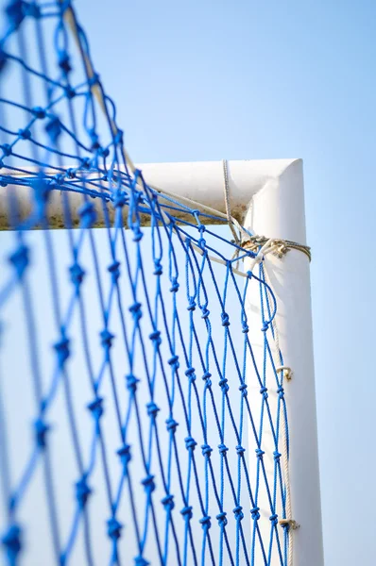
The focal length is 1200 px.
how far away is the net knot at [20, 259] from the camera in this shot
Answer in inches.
Around 23.5 in.
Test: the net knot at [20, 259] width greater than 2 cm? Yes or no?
No
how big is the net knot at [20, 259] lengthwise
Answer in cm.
About 1.7 cm, I think.
